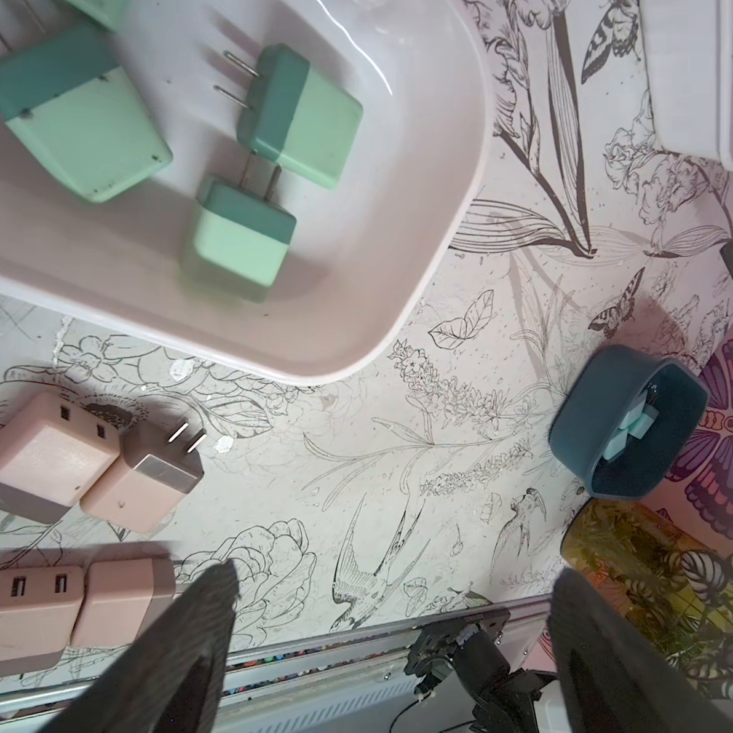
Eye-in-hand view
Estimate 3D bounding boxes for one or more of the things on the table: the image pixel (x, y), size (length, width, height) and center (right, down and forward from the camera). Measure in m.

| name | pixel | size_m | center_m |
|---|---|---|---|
| pink charger plug | [155, 471] | [0.055, 0.039, 0.028] | [-0.118, 0.050, 0.236] |

